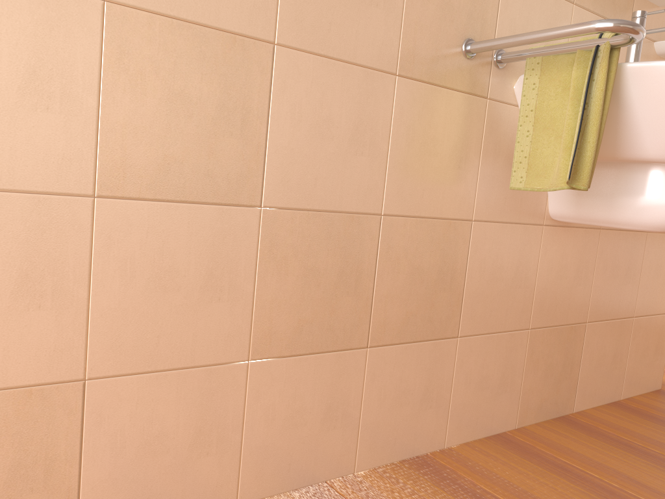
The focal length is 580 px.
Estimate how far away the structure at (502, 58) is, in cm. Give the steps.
Opposite edges: (465, 55), (644, 29)
Actual span ~ 34.5 cm
Span in pixels = sqrt((644 - 465)**2 + (55 - 29)**2) = 181 px
Distance from the camera = focal length * actual span / span in pixels = 580 * 34.5 / 181 = 110.6 cm
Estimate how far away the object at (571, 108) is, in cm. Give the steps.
Opposite edges: (572, 52), (549, 191)
Actual span ~ 27.8 cm
Span in pixels = sqrt((572 - 549)**2 + (191 - 52)**2) = 141 px
Distance from the camera = focal length * actual span / span in pixels = 580 * 27.8 / 141 = 114.4 cm
